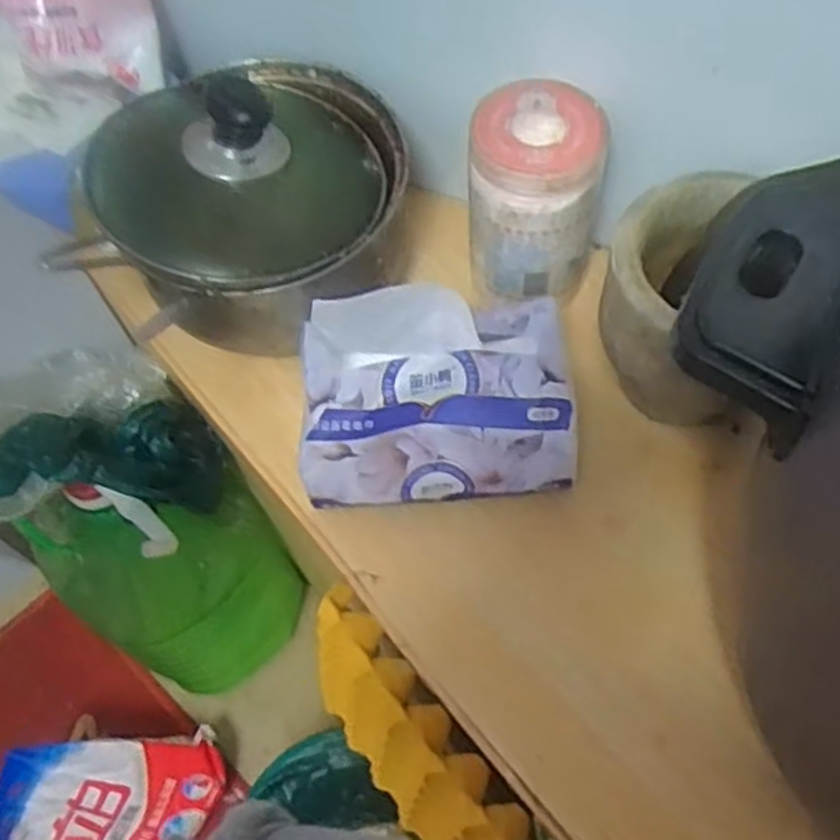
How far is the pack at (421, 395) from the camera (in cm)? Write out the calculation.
Edge pixels: (305, 398), (574, 398)
Actual size ≈ 14.6 cm
Size in pixels = 574 − 305 = 269 px
Focal length ≈ 880 px
Depth = focal length × actual size / size in pixels = 880 × 14.6 / 269 = 47.8 cm
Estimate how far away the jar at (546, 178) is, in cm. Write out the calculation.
Edge pixels: (537, 79), (537, 296)
Actual size ≈ 12.3 cm
Size in pixels = 296 − 79 = 217 px
Depth = focal length × actual size / size in pixels = 880 × 12.3 / 217 = 49.9 cm
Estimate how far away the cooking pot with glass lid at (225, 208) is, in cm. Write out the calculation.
Edge pixels: (40, 257), (405, 257)
Actual size ≈ 21.1 cm
Size in pixels = 405 − 40 = 365 px
Depth = focal length × actual size / size in pixels = 880 × 21.1 / 365 = 50.9 cm
